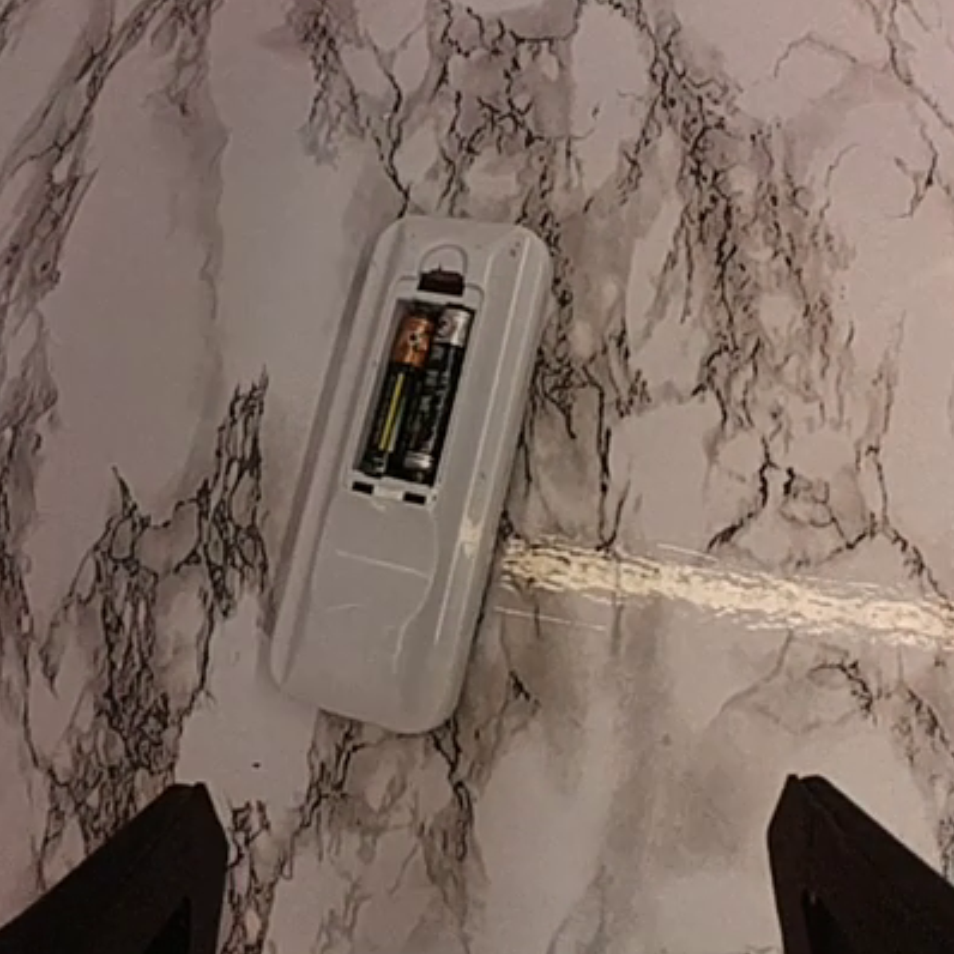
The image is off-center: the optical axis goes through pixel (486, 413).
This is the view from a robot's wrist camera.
How many cm is the batteries from the camera along each axis? The axes are x right, y down, z forward; give signed x, y, z. (-1.5, -0.5, 19.9)
Locate the remote control in 3D relative to the camera. Output x, y, z in cm, where the axes are x right, y down, z forward. (-2.3, 4.4, 18.5)
